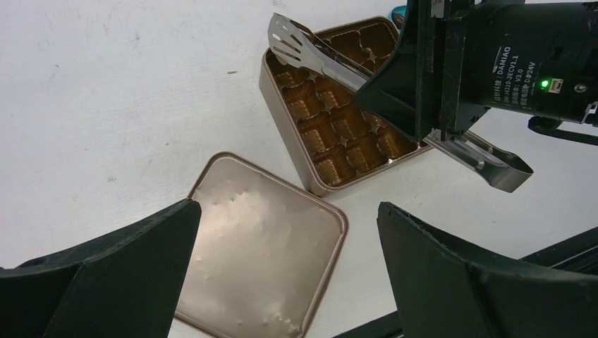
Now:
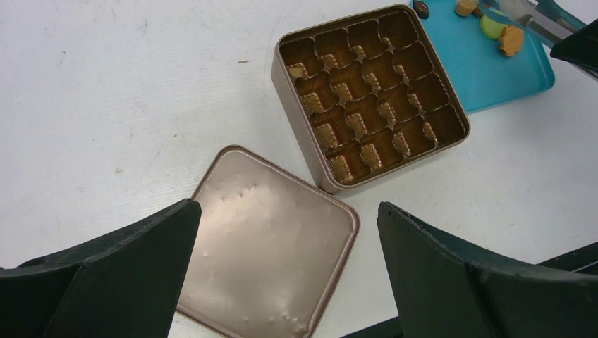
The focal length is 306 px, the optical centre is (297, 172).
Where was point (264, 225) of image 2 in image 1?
[256, 229]
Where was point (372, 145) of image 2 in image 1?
[358, 149]
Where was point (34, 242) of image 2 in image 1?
[26, 252]
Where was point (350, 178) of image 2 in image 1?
[338, 181]
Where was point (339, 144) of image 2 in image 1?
[326, 148]
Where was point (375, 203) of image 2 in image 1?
[363, 205]
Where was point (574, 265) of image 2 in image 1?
[554, 260]
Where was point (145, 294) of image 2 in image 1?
on the gripper
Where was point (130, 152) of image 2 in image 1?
[122, 161]
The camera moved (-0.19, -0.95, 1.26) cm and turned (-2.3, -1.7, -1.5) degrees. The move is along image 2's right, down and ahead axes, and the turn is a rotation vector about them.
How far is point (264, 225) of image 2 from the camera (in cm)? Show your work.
Same point in image 1: (256, 229)
Lens distortion: small
Without the rotation = (256, 229) rotated by (2.3, 1.7, 1.5) degrees = (264, 215)
Parallax in y = 215 - 225 = -10 px
Pixels from centre = 215 - 172 = 43 px
Depth = (focal length * move down - pixels from centre * move ahead) / parallax = (306 * (-0.95) - 43 * 1.26) / (-10) = (-290.7 - 54.18) / (-10) = -344.88 / (-10) = 34.5 cm
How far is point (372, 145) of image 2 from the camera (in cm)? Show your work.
Same point in image 1: (358, 149)
Lens distortion: small
Without the rotation = (358, 149) rotated by (2.3, 1.7, 1.5) degrees = (368, 138)
Parallax in y = 138 - 145 = -7 px, too small to triangulate
Depth ~ 37.4 cm
